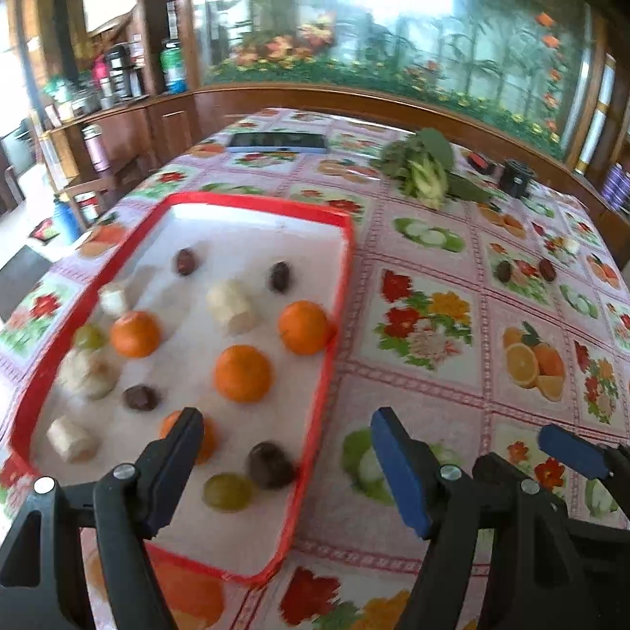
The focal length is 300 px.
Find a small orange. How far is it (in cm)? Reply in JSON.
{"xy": [305, 326], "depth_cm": 18.6}
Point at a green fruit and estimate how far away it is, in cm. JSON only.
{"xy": [227, 491], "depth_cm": 14.0}
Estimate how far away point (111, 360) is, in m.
0.200
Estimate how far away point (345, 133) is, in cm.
46.1
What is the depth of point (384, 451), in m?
0.095
